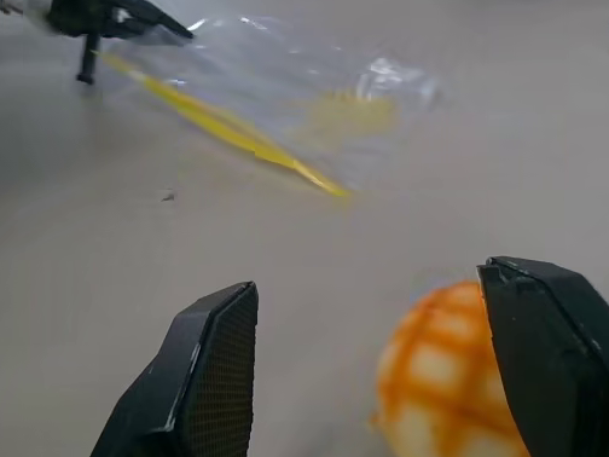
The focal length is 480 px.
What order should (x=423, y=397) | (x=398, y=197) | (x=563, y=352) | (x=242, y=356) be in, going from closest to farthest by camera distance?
1. (x=563, y=352)
2. (x=242, y=356)
3. (x=423, y=397)
4. (x=398, y=197)

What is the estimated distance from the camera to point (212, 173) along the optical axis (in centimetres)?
29.7

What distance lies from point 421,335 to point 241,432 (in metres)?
0.088

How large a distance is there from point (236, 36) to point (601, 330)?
1.410 feet

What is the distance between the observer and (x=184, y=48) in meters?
0.421

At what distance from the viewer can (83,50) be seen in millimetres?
389

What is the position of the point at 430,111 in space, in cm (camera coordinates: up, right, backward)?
(8.4, 9.1, -34.2)

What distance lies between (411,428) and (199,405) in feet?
0.305

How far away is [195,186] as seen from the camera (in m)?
0.288

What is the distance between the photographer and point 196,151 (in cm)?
31.4

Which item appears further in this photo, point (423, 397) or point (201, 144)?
point (201, 144)

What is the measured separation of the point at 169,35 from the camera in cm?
44.0

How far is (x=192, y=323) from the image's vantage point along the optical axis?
0.249ft

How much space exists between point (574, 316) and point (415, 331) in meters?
0.093

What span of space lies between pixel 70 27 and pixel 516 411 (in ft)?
1.365

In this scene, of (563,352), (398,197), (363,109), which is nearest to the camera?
(563,352)

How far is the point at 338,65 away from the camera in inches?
15.54

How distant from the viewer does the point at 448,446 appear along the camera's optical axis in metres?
0.132

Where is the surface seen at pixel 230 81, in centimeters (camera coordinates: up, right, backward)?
(11.4, -5.7, -37.8)

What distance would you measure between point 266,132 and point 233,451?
0.272m

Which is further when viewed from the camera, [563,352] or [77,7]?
[77,7]

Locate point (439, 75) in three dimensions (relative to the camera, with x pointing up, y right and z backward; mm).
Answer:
(123, 108, -383)

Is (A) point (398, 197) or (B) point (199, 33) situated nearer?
(A) point (398, 197)
